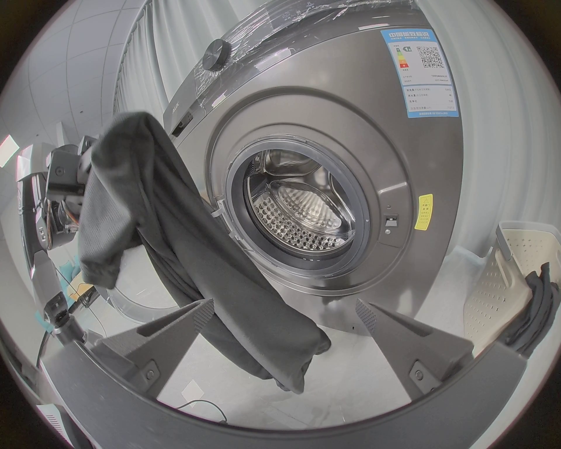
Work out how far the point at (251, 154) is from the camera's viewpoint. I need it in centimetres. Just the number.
25.6
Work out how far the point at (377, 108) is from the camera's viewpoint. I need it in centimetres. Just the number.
12.9
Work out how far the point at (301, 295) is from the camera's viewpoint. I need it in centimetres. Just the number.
42.7
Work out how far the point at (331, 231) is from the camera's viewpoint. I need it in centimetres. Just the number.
61.2
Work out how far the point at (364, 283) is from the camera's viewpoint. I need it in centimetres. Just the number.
28.4
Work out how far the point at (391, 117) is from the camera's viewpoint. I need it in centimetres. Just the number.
12.7
